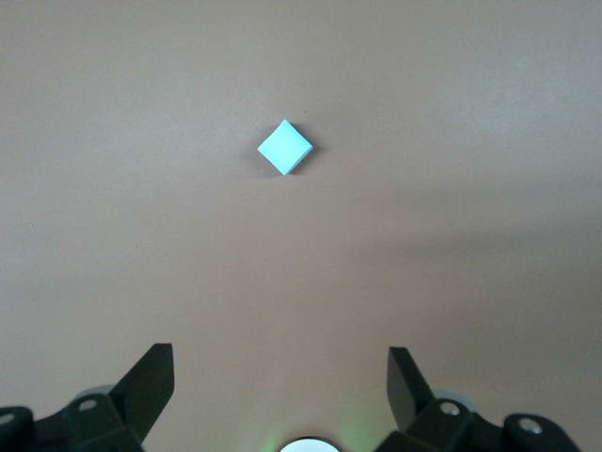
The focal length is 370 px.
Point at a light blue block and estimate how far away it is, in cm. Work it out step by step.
Location: (285, 148)
Edges: (271, 133), (299, 161)
Size in the image = sqrt((299 - 271)^2 + (161 - 133)^2) = 40 px
Physical size: about 5.9 cm
Depth = focal length * physical size / size in the image = 370 * 5.9 / 40 = 54.6 cm
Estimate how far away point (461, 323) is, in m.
0.651
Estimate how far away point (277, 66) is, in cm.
58.4
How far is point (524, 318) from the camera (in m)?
0.644
